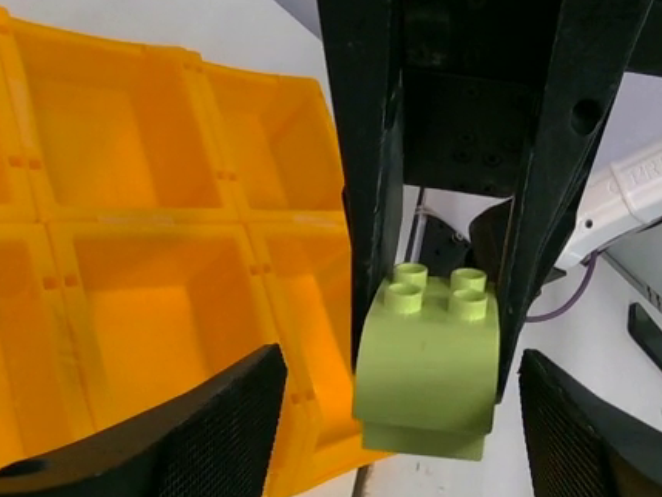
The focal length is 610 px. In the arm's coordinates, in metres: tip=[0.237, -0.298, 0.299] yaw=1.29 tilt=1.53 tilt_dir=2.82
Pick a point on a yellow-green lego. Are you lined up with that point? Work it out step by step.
Yellow-green lego: pixel (429, 348)
Where the gripper would land, going straight down: (398, 358)
Error right in the picture ≈ 0.000 m
Error up in the picture ≈ -0.002 m
Picture right, in the arm's axes = (cos(yaw), sin(yaw)) = (cos(1.29), sin(1.29)) = (0.277, 0.961)
Picture up, in the arm's axes = (-sin(yaw), cos(yaw)) = (-0.961, 0.277)
Move = error right * picture right + error up * picture up = 0.000 * (0.277, 0.961) + (-0.002) * (-0.961, 0.277) = (0.002, -0.001) m
Target = tip + move = (0.237, -0.298) + (0.002, -0.001) = (0.239, -0.299) m
Distance to move = sqrt(0.002^2 + (-0.001)^2) = 0.002 m
Lined up (within 0.02 m)? 0.002 < 0.02, so yes
